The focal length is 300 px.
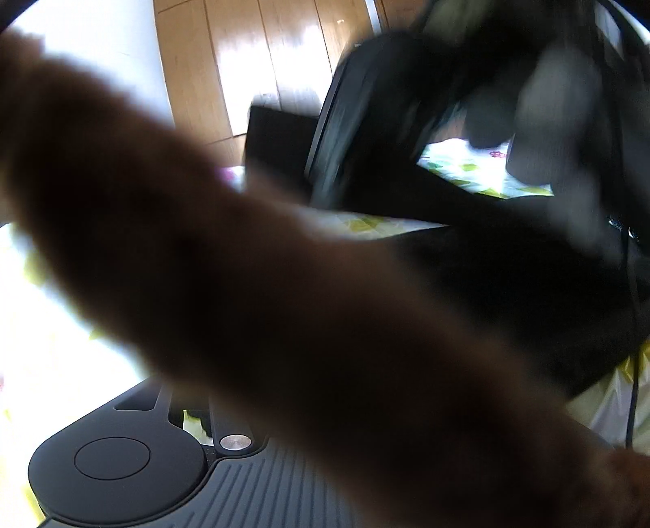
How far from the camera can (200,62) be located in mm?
1738

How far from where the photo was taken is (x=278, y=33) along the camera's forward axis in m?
1.721

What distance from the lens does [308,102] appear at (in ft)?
6.615

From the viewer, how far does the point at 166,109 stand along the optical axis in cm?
179.0

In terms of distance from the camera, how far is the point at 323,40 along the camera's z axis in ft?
5.881

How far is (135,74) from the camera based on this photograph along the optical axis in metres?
1.320

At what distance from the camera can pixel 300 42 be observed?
1778 millimetres

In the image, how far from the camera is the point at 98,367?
224 mm

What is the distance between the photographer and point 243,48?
1743 millimetres
